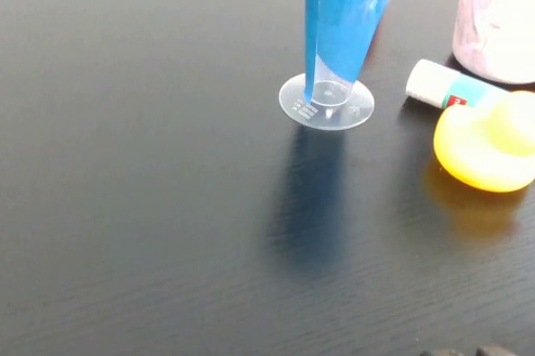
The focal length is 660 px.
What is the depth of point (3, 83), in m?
0.36
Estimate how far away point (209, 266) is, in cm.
27.5
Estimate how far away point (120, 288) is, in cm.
26.5
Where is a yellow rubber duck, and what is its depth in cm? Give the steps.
Position in the image: (492, 147)
Endpoints: (492, 107), (510, 191)
Size in pixels = sqrt((510 - 492)^2 + (191 - 107)^2) = 86 px
Physical size ≈ 3.9 cm
Distance = focal length * physical size / size in pixels = 660 * 3.9 / 86 = 29.9 cm
